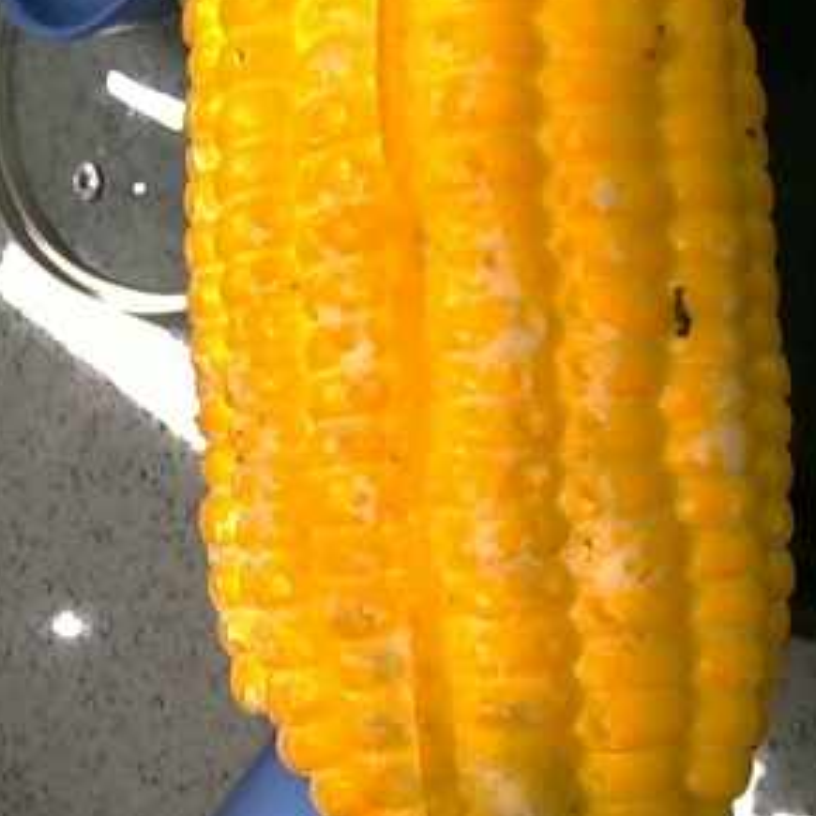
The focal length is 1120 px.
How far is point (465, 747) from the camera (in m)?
0.075
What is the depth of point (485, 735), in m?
0.074
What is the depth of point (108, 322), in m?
0.311
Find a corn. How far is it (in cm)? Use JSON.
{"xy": [485, 409], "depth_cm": 7.3}
